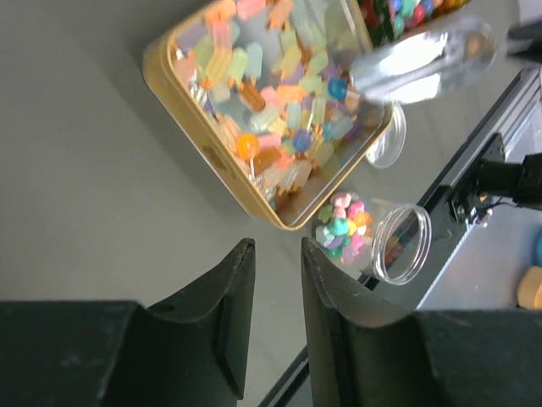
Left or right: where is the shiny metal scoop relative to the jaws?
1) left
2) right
2) right
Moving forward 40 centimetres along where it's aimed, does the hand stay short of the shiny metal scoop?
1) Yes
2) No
2) No
